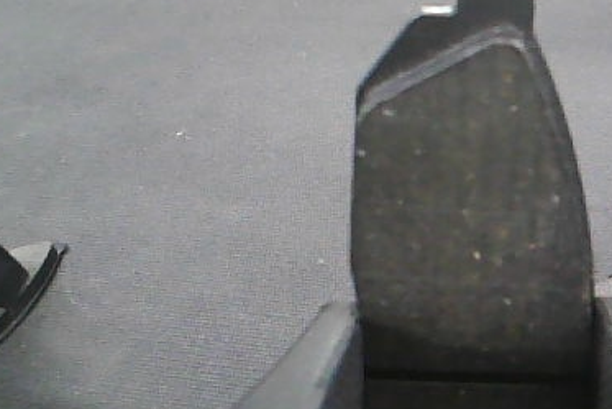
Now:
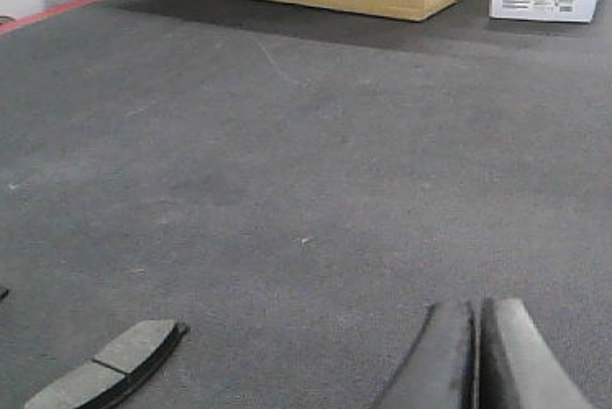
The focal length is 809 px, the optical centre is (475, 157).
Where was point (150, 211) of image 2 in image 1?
[4, 124]
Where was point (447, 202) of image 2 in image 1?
[326, 70]
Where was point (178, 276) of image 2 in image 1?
[47, 193]
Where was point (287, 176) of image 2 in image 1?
[151, 65]
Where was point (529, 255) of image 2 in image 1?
hidden
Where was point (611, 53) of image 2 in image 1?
out of view
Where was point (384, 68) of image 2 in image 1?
out of view
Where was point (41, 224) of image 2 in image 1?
out of view
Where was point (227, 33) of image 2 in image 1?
out of view
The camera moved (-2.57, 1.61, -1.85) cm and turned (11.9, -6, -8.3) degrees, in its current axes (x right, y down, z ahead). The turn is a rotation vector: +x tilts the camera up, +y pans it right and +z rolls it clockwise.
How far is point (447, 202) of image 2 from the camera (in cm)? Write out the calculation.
Same point in image 1: (326, 70)
Lens distortion: small
Corrected for the turn = (326, 70) rotated by (-11.9, 6, 8.3) degrees = (414, 224)
Disparity in x = 414 - 447 = -33 px
Pixels from centre = 414 - 475 = -61 px
Depth = (focal length * move right - pixels from centre * move ahead) / disparity = (809 * (-2.57) - (-61) * (-1.85)) / (-33) = (-2079.13 - 112.85) / (-33) = -2191.98 / (-33) = 66.4 cm
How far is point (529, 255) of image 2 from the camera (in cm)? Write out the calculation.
Same point in image 1: hidden, so can't triangulate
Depth by eye ~ 59.4 cm
